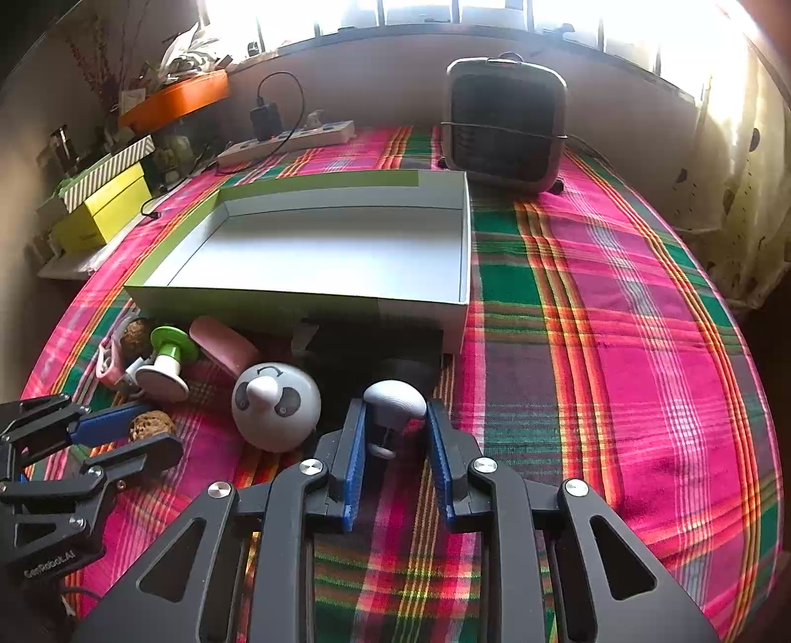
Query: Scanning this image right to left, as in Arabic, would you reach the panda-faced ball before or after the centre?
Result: after
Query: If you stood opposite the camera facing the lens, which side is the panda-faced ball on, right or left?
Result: right
